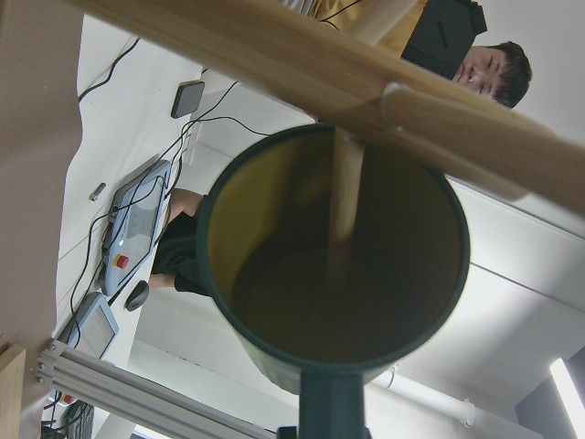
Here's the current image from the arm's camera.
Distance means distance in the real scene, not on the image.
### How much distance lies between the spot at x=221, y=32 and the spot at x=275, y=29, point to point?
1.5 cm

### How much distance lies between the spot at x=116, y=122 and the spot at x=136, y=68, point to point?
9.9 cm

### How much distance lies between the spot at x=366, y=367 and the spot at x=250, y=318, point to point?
8.3 cm

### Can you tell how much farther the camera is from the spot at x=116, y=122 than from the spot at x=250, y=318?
56.3 cm

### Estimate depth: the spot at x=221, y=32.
11.4 cm

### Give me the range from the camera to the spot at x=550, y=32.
196.3 cm

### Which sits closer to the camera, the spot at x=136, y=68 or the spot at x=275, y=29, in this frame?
the spot at x=275, y=29

